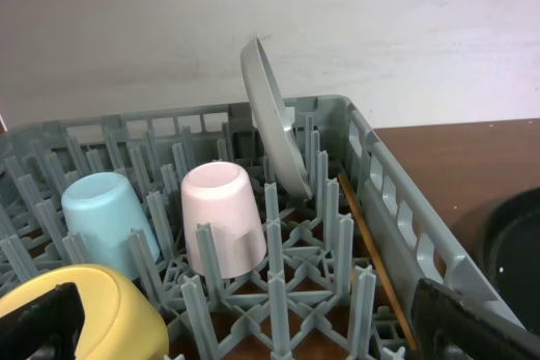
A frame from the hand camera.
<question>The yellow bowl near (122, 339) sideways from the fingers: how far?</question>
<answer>left: 0.070 metres</answer>
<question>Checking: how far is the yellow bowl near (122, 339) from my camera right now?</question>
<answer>0.187 metres</answer>
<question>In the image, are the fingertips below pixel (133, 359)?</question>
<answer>no</answer>
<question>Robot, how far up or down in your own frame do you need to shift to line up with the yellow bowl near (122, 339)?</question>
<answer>down: 0.090 metres</answer>
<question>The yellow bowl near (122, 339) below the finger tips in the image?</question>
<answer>yes</answer>
